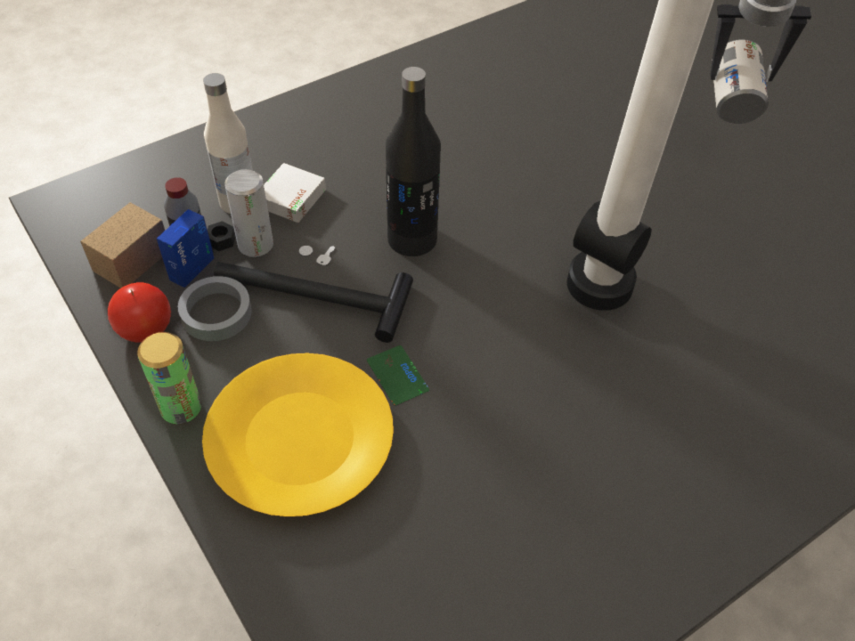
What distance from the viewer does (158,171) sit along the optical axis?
145.2 cm

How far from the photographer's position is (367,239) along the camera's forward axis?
1367mm

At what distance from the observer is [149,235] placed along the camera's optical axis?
128.6cm

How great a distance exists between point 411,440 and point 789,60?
1086 millimetres

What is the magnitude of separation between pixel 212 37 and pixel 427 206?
1.725 m

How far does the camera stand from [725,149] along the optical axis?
151.3 cm

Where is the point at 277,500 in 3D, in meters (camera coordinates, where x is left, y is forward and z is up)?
(0.181, 1.075, -0.217)

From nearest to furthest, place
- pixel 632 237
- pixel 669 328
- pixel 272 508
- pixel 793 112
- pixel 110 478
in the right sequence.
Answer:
pixel 272 508, pixel 632 237, pixel 669 328, pixel 793 112, pixel 110 478

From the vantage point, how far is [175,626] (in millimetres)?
1598

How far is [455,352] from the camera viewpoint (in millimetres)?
1236

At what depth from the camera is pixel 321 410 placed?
116.7 cm

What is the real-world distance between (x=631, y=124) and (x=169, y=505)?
1.167 meters

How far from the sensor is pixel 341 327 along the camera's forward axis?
125.9 cm

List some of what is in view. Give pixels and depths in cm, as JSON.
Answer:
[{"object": "can", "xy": [249, 212], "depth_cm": 126.1}]

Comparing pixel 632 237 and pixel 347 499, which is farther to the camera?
pixel 632 237

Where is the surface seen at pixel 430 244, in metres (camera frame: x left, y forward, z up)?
(-0.005, 1.342, 0.115)

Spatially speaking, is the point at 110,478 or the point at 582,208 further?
the point at 110,478

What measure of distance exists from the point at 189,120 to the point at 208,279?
4.369 feet
